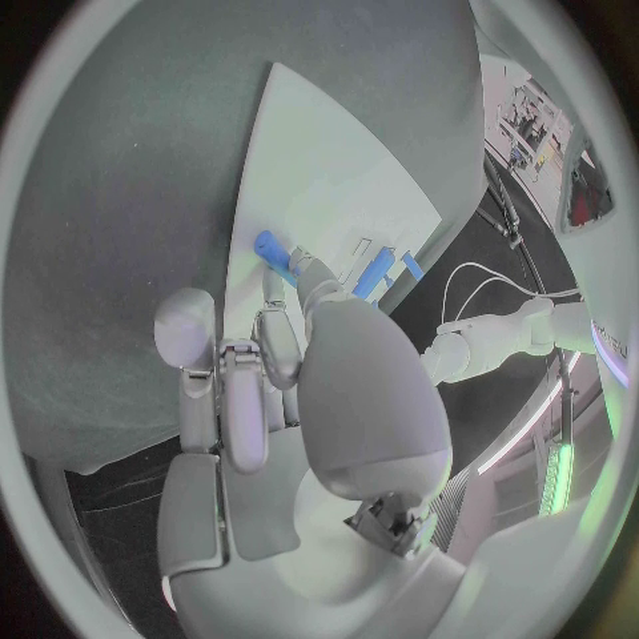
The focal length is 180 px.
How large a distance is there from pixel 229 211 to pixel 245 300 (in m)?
0.067

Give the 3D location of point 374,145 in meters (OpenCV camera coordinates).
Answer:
(0.044, -0.100, 0.102)

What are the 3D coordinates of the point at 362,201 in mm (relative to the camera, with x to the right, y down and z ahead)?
(43, -81, 139)

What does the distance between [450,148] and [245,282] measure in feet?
0.880

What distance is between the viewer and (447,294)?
62.8 cm

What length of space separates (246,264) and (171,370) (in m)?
0.132

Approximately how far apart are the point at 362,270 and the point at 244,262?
137mm

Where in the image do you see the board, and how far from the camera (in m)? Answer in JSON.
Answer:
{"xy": [333, 159], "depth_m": 0.096}

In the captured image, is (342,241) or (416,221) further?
(416,221)

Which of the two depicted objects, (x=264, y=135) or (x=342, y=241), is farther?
(x=342, y=241)

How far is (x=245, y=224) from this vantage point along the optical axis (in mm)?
96

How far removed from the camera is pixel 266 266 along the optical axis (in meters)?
0.130

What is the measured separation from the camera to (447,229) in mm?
392

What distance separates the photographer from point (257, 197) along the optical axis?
0.088 metres

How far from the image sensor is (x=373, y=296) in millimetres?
345

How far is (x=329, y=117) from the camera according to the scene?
0.074 metres

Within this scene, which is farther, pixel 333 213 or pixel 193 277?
pixel 333 213

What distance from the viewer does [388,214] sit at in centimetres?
17.5
